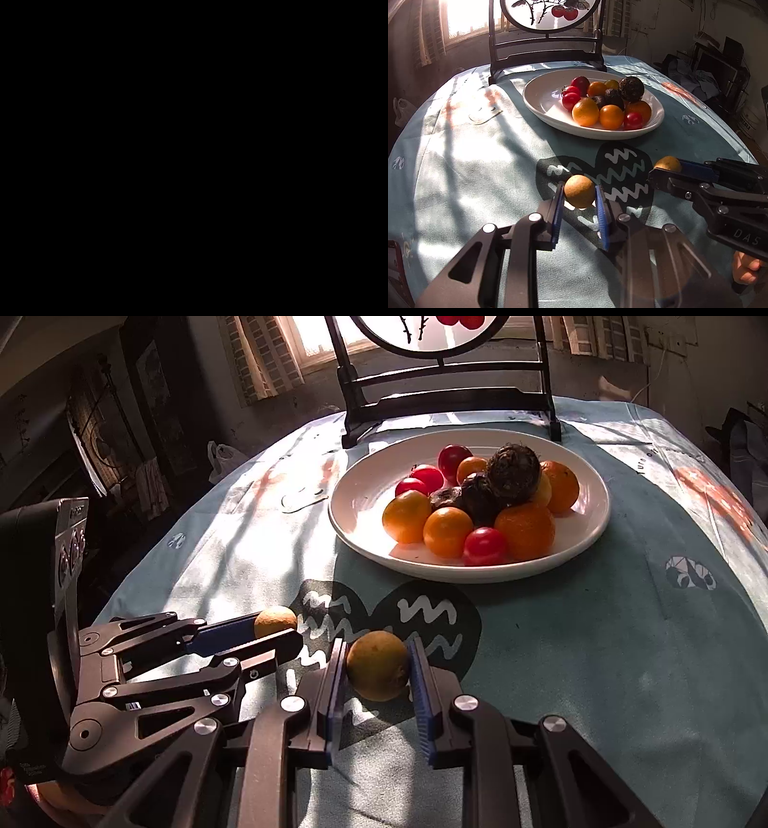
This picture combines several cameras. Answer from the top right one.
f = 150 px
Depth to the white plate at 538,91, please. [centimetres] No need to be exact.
27
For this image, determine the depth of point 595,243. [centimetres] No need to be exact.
12
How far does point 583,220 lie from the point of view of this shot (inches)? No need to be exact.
5
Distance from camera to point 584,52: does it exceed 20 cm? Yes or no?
yes
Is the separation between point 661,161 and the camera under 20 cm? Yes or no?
yes
